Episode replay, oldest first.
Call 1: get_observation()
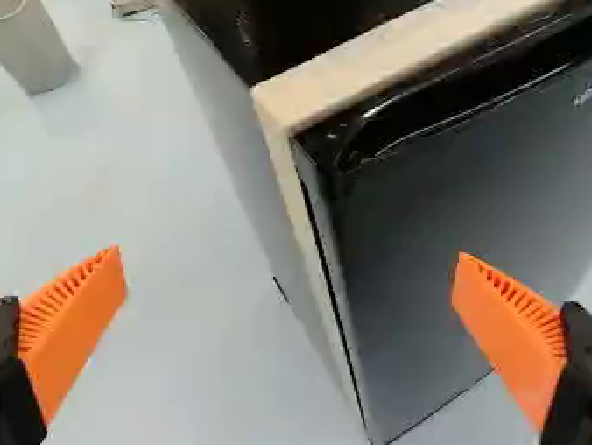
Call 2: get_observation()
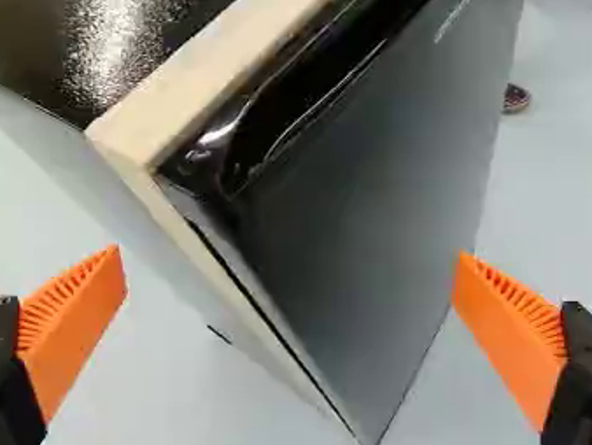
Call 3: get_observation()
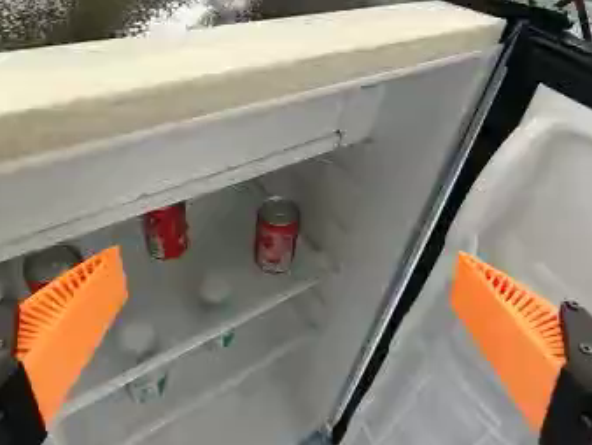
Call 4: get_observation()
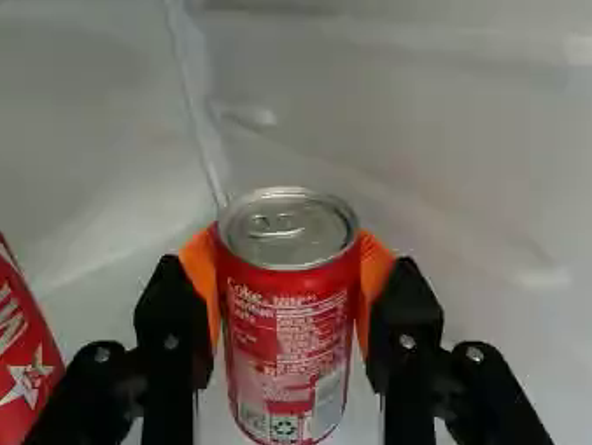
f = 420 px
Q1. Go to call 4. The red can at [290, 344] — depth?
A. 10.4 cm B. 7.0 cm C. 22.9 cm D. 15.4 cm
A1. D

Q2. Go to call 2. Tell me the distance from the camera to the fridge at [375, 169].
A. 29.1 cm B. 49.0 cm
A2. A

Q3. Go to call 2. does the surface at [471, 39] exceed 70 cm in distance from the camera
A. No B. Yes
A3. A

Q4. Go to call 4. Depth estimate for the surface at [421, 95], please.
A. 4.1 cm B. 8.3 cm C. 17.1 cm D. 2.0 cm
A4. C

